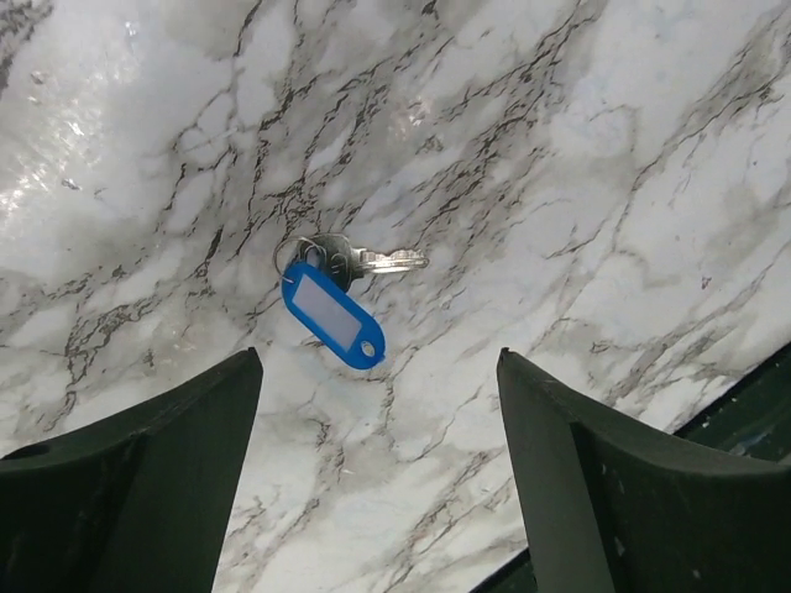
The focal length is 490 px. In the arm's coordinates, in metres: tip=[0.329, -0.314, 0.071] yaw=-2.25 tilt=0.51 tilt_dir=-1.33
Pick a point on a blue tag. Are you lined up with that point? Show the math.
Blue tag: at (325, 309)
Where the gripper would land: (358, 327)
Gap right in the image ≈ -0.010 m
Gap up in the image ≈ 0.004 m
Image right, in the arm's axes = (cos(yaw), sin(yaw)) = (cos(-2.25), sin(-2.25)) = (-0.628, -0.778)
Image up, in the arm's axes = (-sin(yaw), cos(yaw)) = (0.778, -0.628)
Move = gap right * image right + gap up * image up = -0.010 * (-0.628, -0.778) + 0.004 * (0.778, -0.628) = (0.009, 0.005) m
Target = tip + move = (0.329, -0.314) + (0.009, 0.005) = (0.338, -0.309) m
Distance to move = sqrt(0.009^2 + 0.005^2) = 0.010 m
Lined up (within 0.02 m)? 0.010 < 0.02, so yes
